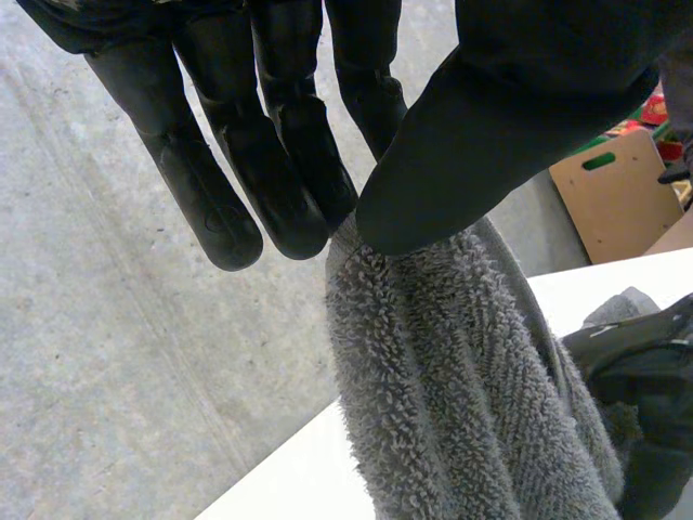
distance from camera to the surface at (539,289) (cm)? Round it. -> I'd say 81 cm.
What's the distance from my viewpoint to the brown board at (606,190) (cm)? Round it. -> Estimated at 133 cm.
Say the depth of the surface at (306,339). Report lengths in cm. Round it. -> 81 cm.
How far does the surface at (140,420) sit from the brown board at (606,190) (cm)? Round it. -> Close to 141 cm.
Tell me the distance between the camera and the surface at (102,332). Report lengths in cm. Round it. -> Roughly 64 cm from the viewpoint.
